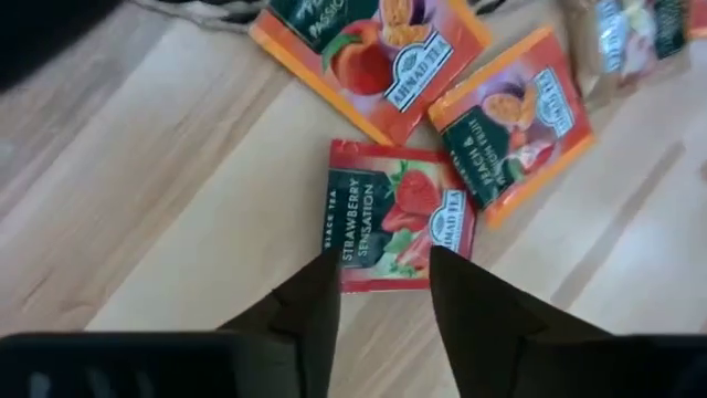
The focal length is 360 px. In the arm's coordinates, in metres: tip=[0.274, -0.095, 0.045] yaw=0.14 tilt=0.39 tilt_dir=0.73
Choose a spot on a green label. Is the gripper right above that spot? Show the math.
Green label: at (475, 136)
Spot straight below the gripper: (345, 234)
Gap right in the picture ~ 0.060 m
Gap up in the picture ~ 0.041 m
Picture right, in the arm's axes = (cos(yaw), sin(yaw)) = (cos(0.14), sin(0.14)) = (0.990, 0.140)
Picture up, in the arm's axes = (-sin(yaw), cos(yaw)) = (-0.140, 0.990)
Move = gap right * picture right + gap up * picture up = 0.060 * (0.990, 0.140) + 0.041 * (-0.140, 0.990) = (0.054, 0.049) m
Goal = tip + move = (0.274, -0.095) + (0.054, 0.049) = (0.328, -0.046) m
Length of the move = sqrt(0.054**2 + 0.049**2) = 0.073 m
Lined up (within 0.02 m)? 0.073 >= 0.02, so no
